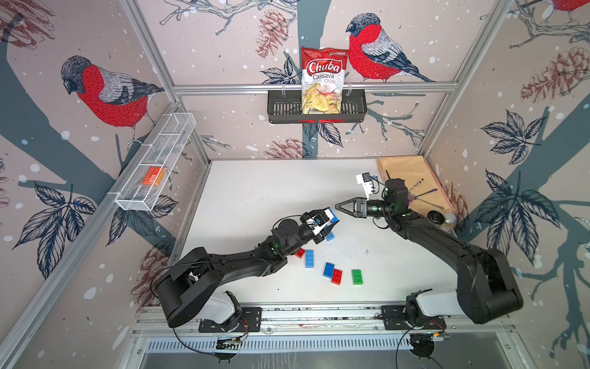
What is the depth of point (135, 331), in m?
0.74
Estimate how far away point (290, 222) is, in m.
0.63
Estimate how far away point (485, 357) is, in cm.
69.6
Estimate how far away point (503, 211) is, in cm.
76.2
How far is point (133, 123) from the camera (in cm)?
76.6
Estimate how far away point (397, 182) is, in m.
0.69
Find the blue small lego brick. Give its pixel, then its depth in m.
(329, 268), 0.841 m
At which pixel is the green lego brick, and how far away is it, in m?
(357, 279), 0.815 m
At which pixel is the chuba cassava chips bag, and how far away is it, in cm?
(323, 69), 86.6 cm
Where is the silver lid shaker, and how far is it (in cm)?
(450, 218), 86.8 cm
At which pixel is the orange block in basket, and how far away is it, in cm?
(153, 176), 72.2 cm
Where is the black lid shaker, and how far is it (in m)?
(434, 216), 0.868 m
